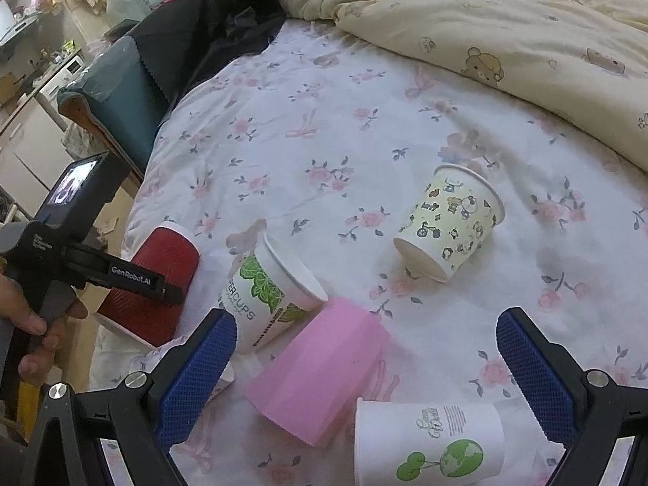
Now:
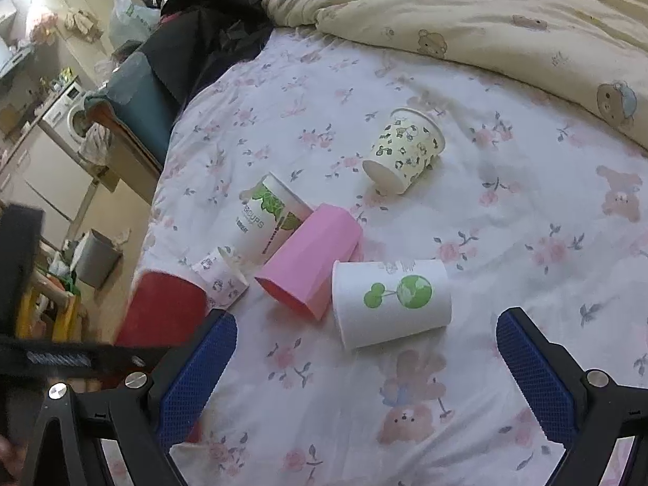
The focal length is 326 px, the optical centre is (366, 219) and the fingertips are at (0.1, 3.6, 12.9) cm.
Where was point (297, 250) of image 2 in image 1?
[302, 374]
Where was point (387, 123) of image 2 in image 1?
[433, 184]
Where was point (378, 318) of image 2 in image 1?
out of view
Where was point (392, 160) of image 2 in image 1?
[438, 246]
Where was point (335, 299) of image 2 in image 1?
[357, 457]
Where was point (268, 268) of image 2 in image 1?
[261, 390]
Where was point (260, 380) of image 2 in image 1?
out of view
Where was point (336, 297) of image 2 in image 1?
[359, 455]
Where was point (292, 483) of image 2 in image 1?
out of view
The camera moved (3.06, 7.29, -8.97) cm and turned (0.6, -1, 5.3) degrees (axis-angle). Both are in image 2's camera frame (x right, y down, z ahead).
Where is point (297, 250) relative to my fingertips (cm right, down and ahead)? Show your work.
Match in image 1: (302, 374)
Lens distortion: too large to triangulate
Depth ~ 26.9 cm
Right of the camera = (x - centre x) * depth / focal length = (297 - 366) * 26.9 / 326 = -5.7 cm
Down from the camera = (y - centre y) * depth / focal length = (250 - 219) * 26.9 / 326 = 2.6 cm
Offset = (right, down, depth) - fingertips = (-5.7, 2.6, 26.9) - (0.1, 3.6, 12.9) = (-5.8, -1.0, 14.0) cm
Between the fingers? no
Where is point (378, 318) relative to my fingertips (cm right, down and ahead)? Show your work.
Match in image 1: out of view, so can't triangulate
Depth ~ 21.4 cm
Right of the camera ~ 0.8 cm
Down from the camera ~ 6.7 cm
Offset = (right, down, depth) - fingertips = (0.8, 6.7, 21.4) - (0.1, 3.6, 12.9) = (0.7, 3.1, 8.5) cm
Between the fingers? no
